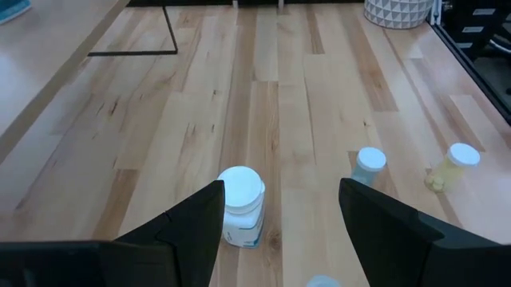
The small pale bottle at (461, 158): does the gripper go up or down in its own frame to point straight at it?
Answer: down
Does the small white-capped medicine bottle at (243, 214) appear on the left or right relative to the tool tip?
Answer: left
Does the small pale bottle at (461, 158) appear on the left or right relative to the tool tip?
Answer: right
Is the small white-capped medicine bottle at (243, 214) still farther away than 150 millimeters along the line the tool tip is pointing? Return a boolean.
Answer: false
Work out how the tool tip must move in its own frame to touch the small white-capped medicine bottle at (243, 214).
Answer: left 2.2 centimeters, down 6.8 centimeters, forward 8.3 centimeters
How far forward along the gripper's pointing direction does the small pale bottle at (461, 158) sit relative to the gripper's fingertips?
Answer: ~13.7 centimeters
